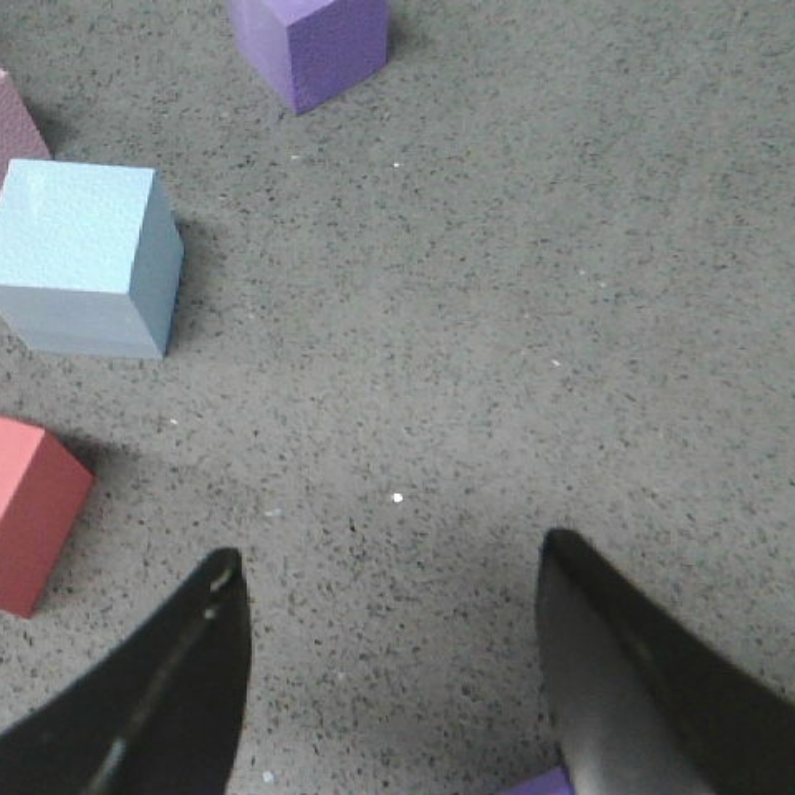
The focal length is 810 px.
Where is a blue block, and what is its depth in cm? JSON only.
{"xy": [83, 252], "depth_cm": 32.2}
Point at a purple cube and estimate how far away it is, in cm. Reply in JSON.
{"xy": [312, 48], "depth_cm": 39.9}
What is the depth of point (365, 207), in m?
0.411
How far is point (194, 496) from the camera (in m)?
0.348
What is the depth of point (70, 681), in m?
0.319
